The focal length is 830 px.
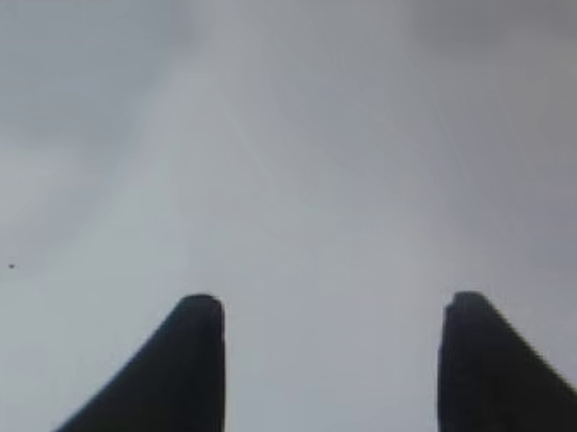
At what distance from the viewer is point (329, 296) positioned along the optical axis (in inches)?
10.23

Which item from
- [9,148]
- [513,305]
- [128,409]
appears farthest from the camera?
[513,305]

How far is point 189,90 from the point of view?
242 millimetres

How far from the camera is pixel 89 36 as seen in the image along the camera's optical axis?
0.235m

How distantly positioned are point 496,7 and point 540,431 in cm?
19.0

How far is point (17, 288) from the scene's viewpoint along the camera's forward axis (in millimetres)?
246

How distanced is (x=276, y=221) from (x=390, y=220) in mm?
35

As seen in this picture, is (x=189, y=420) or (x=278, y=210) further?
(x=278, y=210)

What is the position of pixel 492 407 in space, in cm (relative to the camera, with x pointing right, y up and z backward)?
(2.2, -2.1, -9.3)

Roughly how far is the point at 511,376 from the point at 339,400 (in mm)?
176

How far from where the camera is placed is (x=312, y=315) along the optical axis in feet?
0.854

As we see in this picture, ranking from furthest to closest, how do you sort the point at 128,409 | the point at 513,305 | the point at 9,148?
the point at 513,305, the point at 9,148, the point at 128,409

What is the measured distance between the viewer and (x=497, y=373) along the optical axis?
96 millimetres

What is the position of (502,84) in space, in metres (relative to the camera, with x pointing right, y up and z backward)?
(0.066, 0.041, -0.255)

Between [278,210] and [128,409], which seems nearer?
[128,409]

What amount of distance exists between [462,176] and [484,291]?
0.125ft

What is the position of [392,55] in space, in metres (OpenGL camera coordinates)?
(0.031, 0.048, -0.248)

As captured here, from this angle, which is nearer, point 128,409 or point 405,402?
point 128,409

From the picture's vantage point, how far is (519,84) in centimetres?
25.6

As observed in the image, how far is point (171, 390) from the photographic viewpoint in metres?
0.093

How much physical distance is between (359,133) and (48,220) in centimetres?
9.4

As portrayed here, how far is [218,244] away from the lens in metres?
0.252

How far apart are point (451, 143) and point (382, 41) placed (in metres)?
0.039
